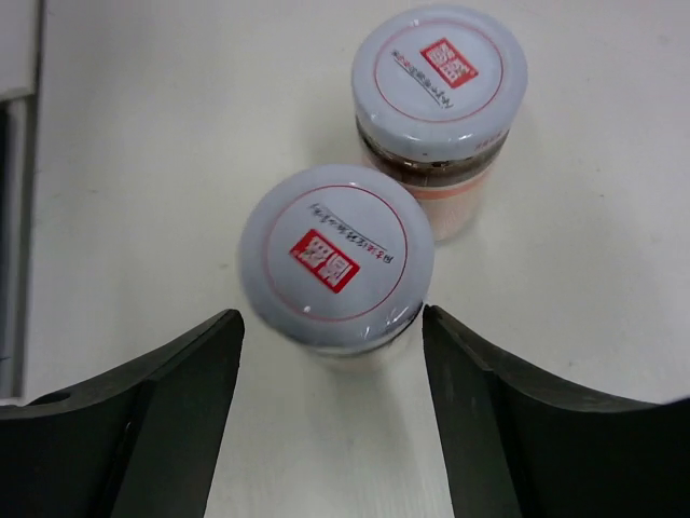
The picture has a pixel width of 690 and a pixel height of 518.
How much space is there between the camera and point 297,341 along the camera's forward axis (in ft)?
0.410

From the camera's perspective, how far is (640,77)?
0.796 feet

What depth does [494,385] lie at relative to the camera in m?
0.080

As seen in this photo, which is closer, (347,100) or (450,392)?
(450,392)

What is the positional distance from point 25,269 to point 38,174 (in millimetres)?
63

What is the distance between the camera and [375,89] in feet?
0.477

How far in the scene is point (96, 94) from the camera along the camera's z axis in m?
0.281

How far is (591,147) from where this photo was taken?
0.232 metres

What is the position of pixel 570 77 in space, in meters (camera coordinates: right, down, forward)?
(0.131, -0.108, 0.248)

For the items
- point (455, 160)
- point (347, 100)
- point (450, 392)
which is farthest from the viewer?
point (347, 100)

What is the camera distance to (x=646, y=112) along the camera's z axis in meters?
0.235

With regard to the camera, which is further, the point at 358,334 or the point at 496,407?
the point at 358,334

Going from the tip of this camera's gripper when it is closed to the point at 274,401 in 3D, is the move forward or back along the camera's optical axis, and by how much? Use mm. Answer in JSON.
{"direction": "forward", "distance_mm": 56}

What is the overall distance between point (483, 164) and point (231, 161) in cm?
15.3

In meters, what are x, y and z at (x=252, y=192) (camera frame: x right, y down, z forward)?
(-0.054, -0.040, 0.243)

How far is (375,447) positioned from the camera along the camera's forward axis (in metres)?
0.193

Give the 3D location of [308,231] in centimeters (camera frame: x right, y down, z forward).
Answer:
(-1.2, -0.9, 13.1)

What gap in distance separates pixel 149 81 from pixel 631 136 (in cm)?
29.5

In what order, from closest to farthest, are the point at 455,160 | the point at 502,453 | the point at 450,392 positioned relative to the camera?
1. the point at 502,453
2. the point at 450,392
3. the point at 455,160

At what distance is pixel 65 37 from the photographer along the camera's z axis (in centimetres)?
30.1

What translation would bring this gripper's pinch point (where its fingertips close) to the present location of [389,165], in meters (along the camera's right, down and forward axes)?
(0.021, -0.056, 0.012)

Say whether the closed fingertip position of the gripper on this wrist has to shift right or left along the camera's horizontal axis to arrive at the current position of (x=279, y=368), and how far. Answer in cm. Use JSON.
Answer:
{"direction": "left", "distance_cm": 2.8}

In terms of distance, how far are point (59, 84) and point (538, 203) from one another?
1.038 ft

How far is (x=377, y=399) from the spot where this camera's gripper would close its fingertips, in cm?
7.1

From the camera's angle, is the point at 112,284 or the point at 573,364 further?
the point at 112,284

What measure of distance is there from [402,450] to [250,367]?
0.082 meters

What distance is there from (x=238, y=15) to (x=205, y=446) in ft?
0.935
